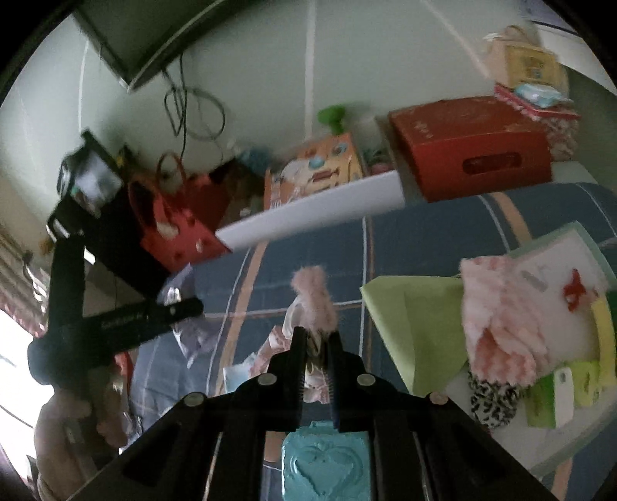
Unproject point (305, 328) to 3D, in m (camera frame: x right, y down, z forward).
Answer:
(-0.004, 0.031, 0.125)

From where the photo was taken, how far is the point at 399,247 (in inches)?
11.99

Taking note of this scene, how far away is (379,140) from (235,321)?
554 millimetres

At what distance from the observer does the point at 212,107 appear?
20.18 inches

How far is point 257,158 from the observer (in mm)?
612

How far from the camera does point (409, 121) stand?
41.5cm

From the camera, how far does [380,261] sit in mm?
305

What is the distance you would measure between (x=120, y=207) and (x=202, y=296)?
463 mm

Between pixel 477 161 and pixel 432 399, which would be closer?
pixel 432 399

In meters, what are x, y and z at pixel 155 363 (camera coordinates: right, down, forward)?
(-0.331, 0.194, 0.390)

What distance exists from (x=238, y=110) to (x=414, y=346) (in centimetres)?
68.7

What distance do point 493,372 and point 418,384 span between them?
0.068 m

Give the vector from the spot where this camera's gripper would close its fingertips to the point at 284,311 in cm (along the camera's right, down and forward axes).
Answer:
(-4.1, 2.0, 19.9)

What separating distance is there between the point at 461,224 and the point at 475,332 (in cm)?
19.0

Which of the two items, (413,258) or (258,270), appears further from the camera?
(258,270)

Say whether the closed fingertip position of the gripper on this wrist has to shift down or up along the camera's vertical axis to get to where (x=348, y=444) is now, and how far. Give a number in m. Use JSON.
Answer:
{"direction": "down", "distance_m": 0.080}

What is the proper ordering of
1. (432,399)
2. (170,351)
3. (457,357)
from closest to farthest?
(432,399), (457,357), (170,351)

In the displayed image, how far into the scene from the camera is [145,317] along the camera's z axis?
132 mm

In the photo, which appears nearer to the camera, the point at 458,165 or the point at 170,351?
the point at 458,165

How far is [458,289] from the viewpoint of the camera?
0.683 ft

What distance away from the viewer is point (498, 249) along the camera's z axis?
0.229m

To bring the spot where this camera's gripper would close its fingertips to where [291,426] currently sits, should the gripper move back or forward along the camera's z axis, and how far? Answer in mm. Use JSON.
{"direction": "back", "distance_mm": 66}

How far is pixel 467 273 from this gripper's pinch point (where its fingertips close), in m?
0.143

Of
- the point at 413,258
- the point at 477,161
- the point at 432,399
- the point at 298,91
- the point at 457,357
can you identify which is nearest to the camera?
the point at 432,399

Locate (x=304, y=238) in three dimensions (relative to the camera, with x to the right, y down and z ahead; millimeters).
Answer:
(-15, -57, 407)

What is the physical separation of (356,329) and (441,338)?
98 millimetres

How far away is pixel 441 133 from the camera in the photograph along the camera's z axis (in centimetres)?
34.3
